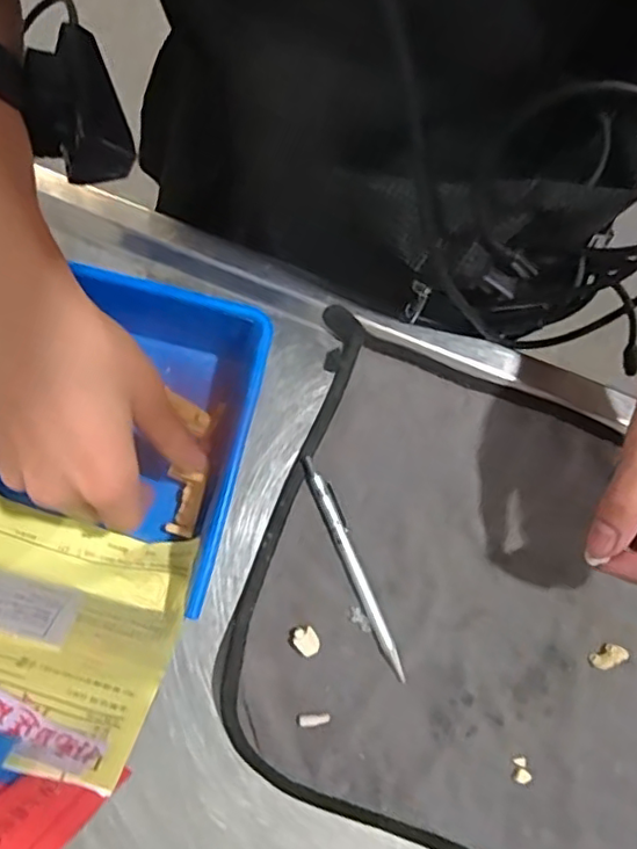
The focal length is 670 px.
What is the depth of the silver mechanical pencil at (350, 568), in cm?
39.1
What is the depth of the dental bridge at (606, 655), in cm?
38.1
